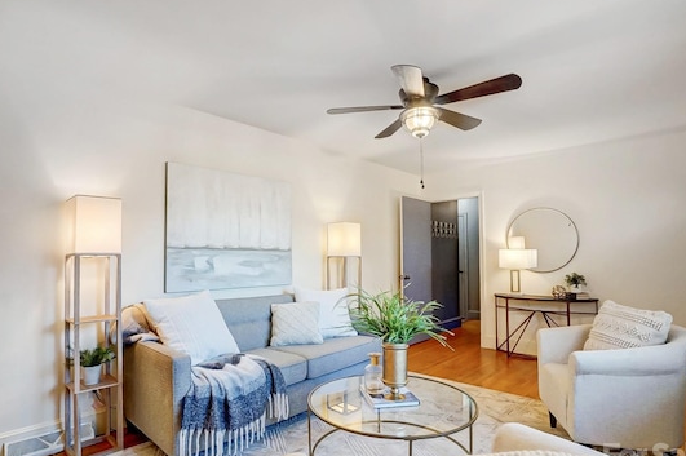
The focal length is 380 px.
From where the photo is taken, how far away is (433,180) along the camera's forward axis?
5.82 m

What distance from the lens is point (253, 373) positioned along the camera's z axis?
7.59 ft

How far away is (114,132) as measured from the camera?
2.72 metres

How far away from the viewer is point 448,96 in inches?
97.5

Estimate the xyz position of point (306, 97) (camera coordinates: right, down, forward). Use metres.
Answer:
(-0.29, -1.02, 3.03)

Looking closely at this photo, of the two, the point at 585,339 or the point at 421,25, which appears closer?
the point at 421,25

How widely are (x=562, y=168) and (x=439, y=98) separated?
2.93 meters

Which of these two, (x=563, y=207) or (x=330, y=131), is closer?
(x=330, y=131)

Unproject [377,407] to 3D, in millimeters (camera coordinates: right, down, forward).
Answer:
(179, 947, 1974)

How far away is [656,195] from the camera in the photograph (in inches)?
164

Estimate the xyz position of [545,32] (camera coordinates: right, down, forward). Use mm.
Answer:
(1143, -1102, 2279)

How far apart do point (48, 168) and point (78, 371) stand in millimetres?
1311

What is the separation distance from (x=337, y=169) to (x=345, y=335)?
6.66 feet

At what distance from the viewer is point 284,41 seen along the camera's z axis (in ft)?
7.45

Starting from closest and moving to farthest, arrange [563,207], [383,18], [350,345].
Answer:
[383,18]
[350,345]
[563,207]

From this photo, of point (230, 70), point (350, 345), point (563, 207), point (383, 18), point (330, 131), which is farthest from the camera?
point (563, 207)

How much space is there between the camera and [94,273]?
8.39 feet

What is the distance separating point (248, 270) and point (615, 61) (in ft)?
10.3

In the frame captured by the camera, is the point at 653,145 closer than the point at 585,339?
No

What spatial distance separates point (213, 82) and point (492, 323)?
4.41 meters

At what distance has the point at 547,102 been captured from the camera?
3.28 m

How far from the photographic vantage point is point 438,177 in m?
5.76

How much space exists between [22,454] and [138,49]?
2523 mm
